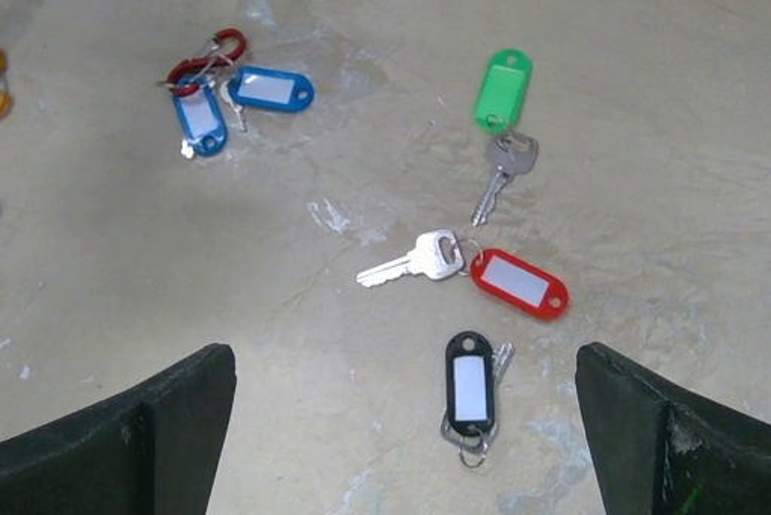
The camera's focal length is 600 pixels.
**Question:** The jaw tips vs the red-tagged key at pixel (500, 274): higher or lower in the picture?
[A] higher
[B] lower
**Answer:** [B] lower

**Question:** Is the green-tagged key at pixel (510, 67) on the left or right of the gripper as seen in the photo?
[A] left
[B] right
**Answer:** [B] right

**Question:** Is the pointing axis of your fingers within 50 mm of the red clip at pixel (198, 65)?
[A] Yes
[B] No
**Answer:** [B] No

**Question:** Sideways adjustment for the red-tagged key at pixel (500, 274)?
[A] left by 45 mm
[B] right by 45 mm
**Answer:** [B] right by 45 mm

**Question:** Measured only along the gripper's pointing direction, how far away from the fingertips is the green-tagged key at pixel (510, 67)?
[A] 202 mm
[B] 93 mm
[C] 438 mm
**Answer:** [A] 202 mm

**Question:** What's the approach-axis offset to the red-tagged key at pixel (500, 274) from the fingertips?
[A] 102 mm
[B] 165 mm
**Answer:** [A] 102 mm

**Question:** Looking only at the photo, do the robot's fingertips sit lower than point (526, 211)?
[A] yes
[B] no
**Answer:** [A] yes

